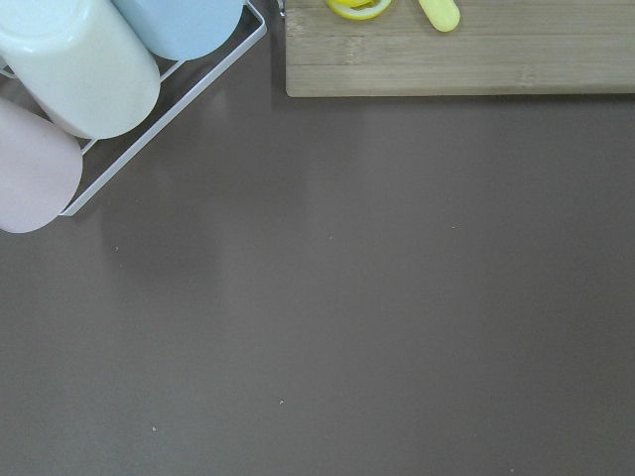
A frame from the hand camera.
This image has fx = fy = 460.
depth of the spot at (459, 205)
~38 centimetres.

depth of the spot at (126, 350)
~39 centimetres.

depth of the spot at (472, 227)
~38 centimetres.

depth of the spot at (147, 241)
~39 centimetres.

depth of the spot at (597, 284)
~38 centimetres.

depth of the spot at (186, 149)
~38 centimetres.

